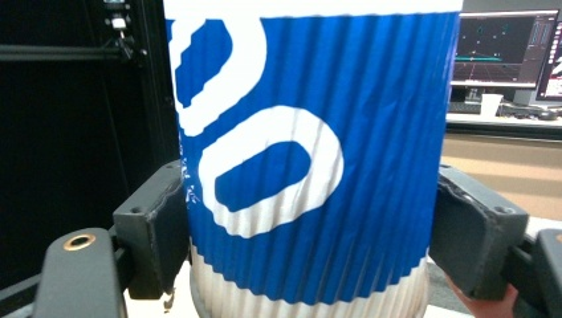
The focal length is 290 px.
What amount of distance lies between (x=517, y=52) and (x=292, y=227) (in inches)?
72.80

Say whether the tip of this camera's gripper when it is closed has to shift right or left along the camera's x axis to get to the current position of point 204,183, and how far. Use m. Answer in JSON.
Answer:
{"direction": "left", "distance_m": 0.024}

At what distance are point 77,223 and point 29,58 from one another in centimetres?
56.1

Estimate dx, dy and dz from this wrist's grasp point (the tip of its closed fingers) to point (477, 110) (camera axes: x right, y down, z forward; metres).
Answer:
(0.935, -0.236, 1.254)

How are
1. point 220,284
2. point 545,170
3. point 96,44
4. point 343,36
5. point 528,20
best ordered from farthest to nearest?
point 528,20, point 545,170, point 96,44, point 220,284, point 343,36

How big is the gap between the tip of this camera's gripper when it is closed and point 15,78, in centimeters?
104.2

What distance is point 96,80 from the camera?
1018 millimetres

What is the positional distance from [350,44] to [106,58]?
4.024 ft

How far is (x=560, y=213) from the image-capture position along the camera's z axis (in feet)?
4.026

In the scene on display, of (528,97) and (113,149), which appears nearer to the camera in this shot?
(113,149)

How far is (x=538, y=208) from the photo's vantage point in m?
1.246

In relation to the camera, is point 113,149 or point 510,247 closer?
point 510,247

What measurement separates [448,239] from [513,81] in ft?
5.937

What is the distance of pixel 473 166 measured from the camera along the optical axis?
1279mm

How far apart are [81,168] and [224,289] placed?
1.185m

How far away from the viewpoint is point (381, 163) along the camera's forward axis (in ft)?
0.173

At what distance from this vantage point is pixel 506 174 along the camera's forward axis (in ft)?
4.089

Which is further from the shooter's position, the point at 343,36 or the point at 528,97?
the point at 528,97

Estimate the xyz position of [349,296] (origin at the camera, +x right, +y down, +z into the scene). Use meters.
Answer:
(0.015, 0.029, 0.061)

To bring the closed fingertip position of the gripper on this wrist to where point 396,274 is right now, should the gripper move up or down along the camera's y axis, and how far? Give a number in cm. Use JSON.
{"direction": "down", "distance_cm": 1.9}

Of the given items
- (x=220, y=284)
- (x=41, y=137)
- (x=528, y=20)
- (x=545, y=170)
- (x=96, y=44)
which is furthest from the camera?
(x=528, y=20)

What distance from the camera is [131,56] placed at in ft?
3.523

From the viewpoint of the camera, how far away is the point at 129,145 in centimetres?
118.3

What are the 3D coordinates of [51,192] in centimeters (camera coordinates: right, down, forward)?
(-75.4, 11.2, 94.0)

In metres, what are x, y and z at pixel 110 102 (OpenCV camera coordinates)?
(-0.639, -0.211, 1.080)

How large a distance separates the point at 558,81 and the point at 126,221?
1.933 m

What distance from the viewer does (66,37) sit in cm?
92.7
